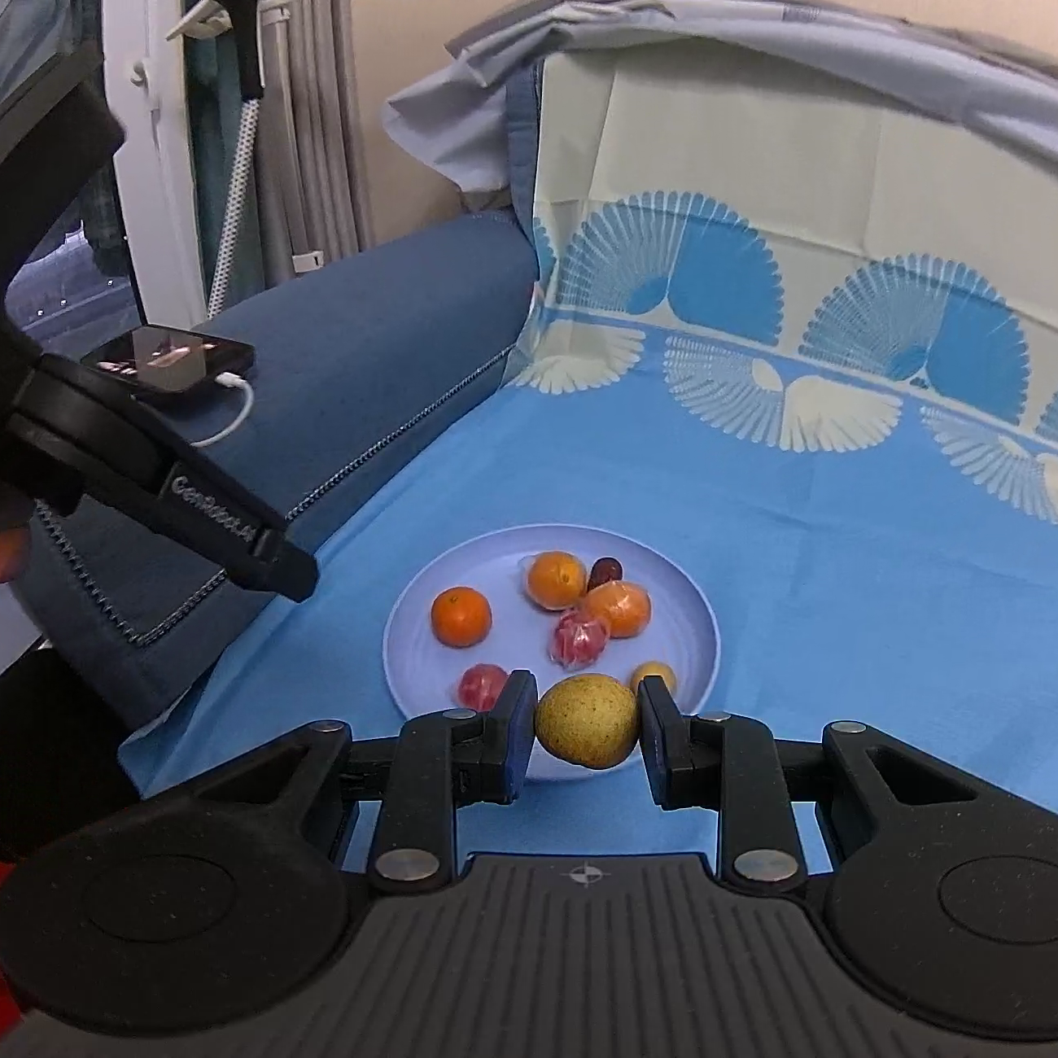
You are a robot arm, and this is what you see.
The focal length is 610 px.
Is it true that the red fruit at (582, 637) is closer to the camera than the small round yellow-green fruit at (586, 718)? no
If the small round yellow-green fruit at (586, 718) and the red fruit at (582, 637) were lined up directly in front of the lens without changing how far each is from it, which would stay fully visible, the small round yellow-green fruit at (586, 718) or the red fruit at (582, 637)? the small round yellow-green fruit
